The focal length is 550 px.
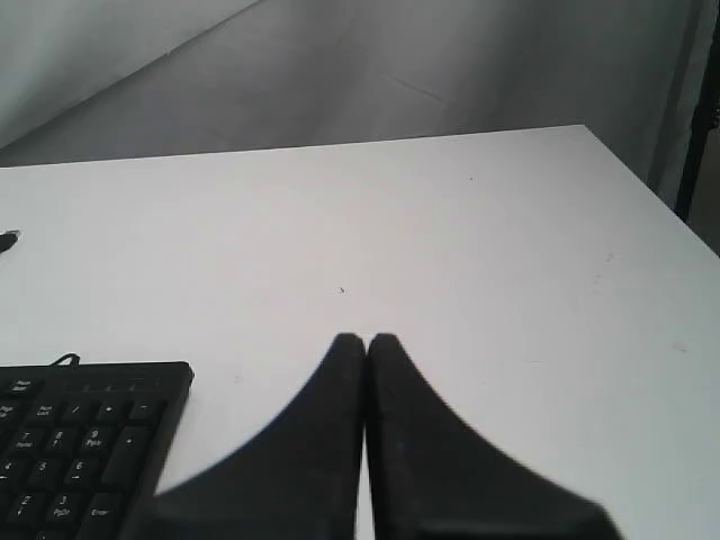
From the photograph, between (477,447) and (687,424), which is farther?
(687,424)

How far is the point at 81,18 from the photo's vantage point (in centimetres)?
80.1

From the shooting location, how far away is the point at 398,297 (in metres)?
0.406

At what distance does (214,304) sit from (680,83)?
0.747 meters

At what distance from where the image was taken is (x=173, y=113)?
2.876ft

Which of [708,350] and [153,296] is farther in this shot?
[153,296]

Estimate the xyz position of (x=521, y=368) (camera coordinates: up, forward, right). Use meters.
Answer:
(-0.074, 0.341, 0.099)

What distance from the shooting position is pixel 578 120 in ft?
2.763

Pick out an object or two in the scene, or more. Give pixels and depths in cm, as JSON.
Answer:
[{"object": "dark stand leg", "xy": [696, 125], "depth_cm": 78.8}]

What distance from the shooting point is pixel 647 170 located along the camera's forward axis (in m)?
0.882

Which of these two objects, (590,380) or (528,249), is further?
(528,249)

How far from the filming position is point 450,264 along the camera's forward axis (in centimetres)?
43.7

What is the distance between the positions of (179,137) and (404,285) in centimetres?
61.5

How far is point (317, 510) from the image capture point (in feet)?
0.176

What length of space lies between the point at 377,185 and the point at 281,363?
259 millimetres

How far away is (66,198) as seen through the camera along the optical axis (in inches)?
23.32

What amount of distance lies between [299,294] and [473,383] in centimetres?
14.9

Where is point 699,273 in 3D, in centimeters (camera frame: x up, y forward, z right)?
(-1.9, 40.8, 24.8)
